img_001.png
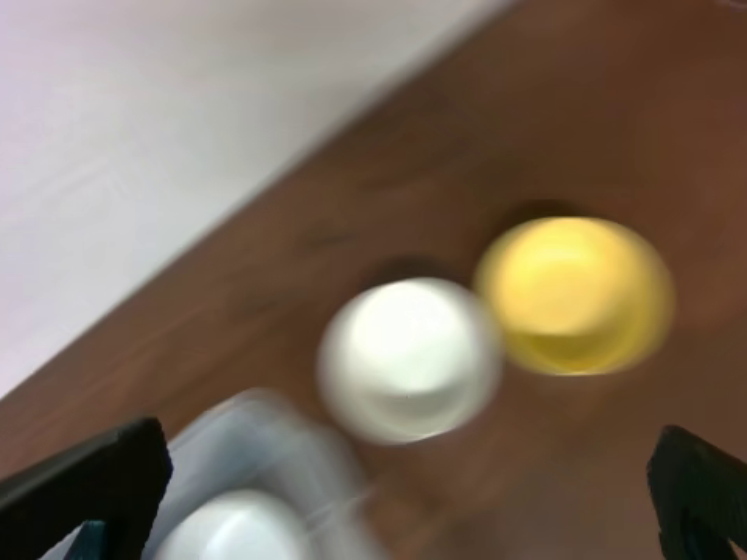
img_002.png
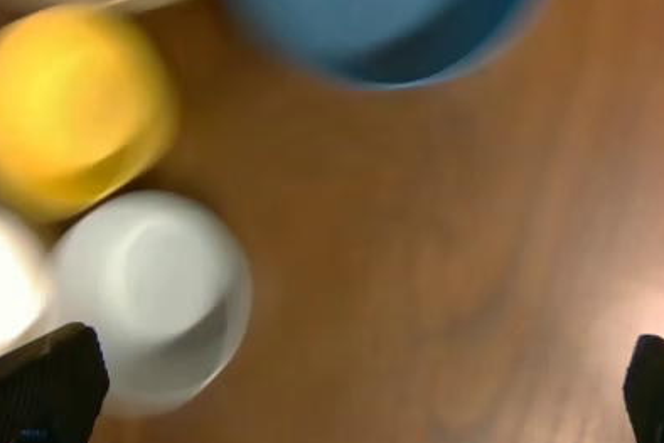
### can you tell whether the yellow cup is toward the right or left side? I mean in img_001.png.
right

